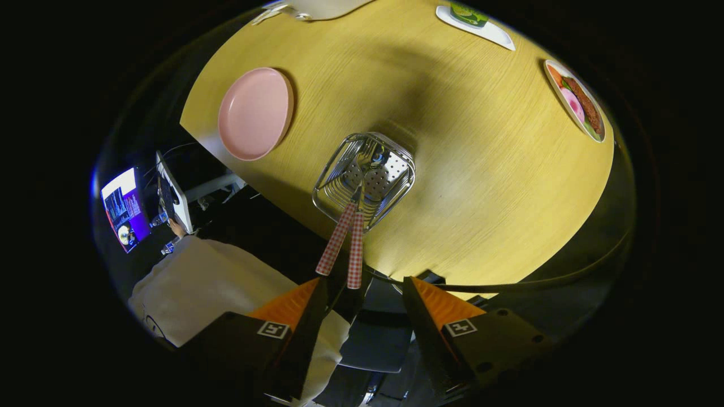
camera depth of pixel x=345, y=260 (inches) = 14
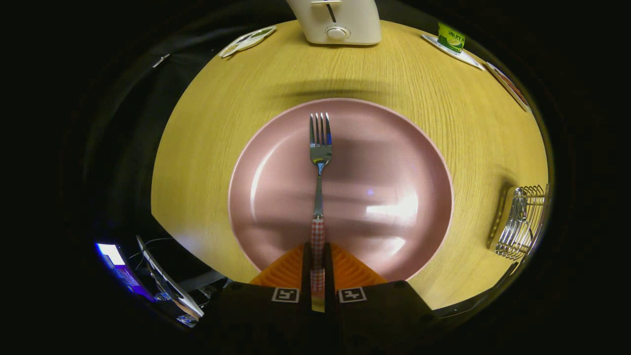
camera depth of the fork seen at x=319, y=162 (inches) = 6
